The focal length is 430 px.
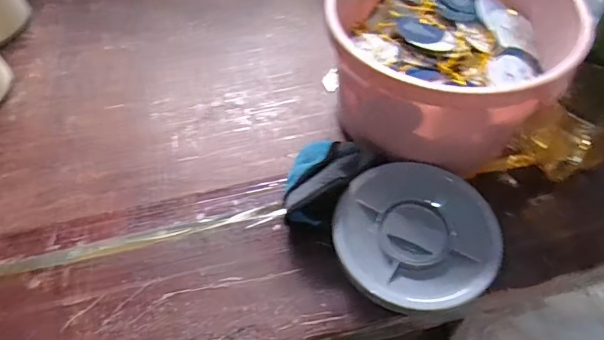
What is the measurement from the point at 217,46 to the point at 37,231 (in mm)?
312

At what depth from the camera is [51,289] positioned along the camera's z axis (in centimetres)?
38.9

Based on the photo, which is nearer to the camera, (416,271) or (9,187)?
(416,271)

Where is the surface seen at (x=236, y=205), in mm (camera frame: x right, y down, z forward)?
(-67, 36, 435)

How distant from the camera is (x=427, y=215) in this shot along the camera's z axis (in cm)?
38.2

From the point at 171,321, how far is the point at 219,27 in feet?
1.313

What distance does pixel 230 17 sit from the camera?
0.607 m

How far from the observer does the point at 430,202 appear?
38.6 centimetres

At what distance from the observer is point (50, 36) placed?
60.4cm

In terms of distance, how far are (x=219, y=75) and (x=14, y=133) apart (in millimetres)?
254

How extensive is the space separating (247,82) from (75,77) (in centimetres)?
23.0

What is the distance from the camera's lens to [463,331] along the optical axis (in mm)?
501

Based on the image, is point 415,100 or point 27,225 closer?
point 415,100

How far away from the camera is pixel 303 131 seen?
48.4 centimetres

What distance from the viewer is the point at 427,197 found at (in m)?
0.389

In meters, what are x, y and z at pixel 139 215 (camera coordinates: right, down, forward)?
(-0.166, 0.046, 0.433)

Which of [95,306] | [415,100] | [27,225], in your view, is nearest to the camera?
[415,100]

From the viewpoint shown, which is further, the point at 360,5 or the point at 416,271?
the point at 360,5

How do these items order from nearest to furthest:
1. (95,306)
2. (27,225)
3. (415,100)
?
(415,100)
(95,306)
(27,225)

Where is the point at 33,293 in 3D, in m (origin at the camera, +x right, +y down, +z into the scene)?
(-0.245, 0.112, 0.388)

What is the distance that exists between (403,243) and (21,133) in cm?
45.6

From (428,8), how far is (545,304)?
1.116 ft

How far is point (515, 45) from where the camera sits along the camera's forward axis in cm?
41.4
